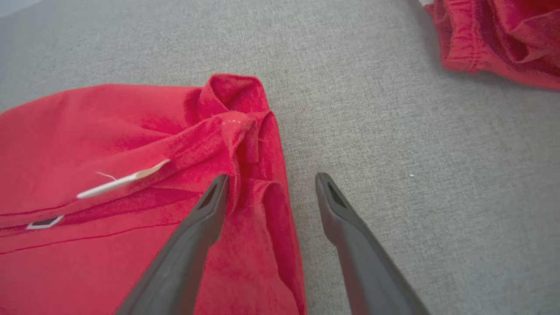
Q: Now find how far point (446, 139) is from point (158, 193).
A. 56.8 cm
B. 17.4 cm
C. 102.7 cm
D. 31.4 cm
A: B
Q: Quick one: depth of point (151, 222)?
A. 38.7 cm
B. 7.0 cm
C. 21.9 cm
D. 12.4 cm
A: D
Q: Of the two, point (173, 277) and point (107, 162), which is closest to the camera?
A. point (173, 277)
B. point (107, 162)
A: A
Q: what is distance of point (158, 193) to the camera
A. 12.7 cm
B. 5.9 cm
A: A
